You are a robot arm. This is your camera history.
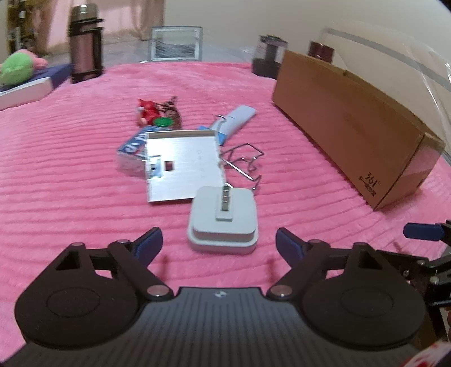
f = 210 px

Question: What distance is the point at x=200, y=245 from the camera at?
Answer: 17.7 centimetres

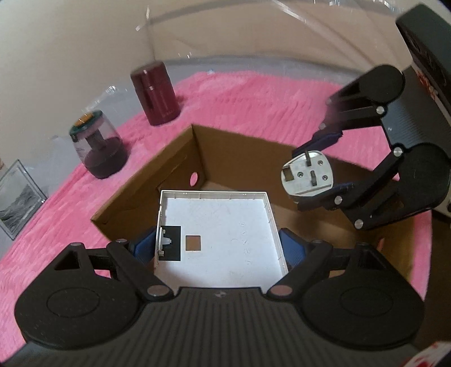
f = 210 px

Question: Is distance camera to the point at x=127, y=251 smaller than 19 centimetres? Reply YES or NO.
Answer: YES

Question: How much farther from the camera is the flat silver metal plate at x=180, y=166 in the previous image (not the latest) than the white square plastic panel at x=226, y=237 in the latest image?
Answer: 9.5 centimetres

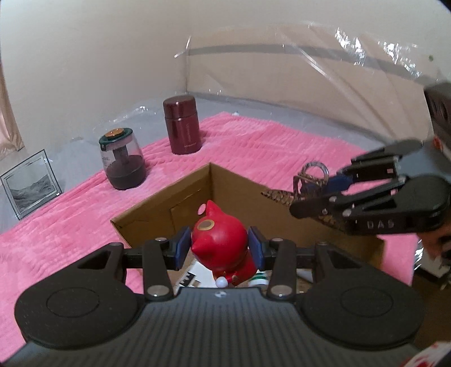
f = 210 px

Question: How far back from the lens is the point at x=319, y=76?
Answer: 84.9 centimetres

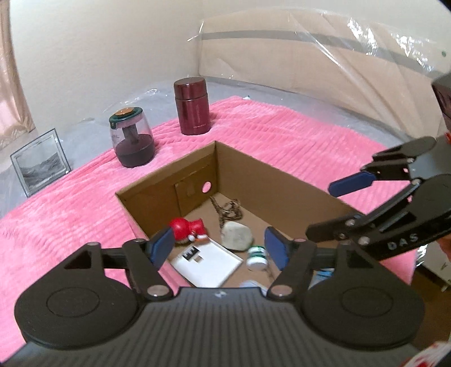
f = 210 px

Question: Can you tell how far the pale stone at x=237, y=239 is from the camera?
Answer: 33.5 centimetres

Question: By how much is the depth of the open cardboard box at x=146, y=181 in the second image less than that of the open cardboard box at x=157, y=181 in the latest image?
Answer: 5.8 centimetres

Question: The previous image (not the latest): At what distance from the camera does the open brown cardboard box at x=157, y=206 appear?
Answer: 32.6 centimetres

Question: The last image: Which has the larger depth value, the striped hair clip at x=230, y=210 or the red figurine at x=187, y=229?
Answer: the striped hair clip

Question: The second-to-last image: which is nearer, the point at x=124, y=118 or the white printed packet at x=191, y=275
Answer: the white printed packet at x=191, y=275

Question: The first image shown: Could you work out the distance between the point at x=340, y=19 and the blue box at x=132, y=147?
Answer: 183.2 centimetres

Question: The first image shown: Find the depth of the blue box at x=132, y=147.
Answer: 25.0 centimetres

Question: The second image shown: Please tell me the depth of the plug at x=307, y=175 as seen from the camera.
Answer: 18.4 centimetres

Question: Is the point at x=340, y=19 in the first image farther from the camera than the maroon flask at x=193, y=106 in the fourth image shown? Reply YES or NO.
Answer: YES

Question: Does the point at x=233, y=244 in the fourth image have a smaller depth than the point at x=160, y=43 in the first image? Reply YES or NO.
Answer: YES

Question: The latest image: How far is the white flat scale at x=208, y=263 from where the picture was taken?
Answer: 33.1 centimetres

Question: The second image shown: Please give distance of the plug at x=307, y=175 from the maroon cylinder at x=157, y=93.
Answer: 53.1 centimetres

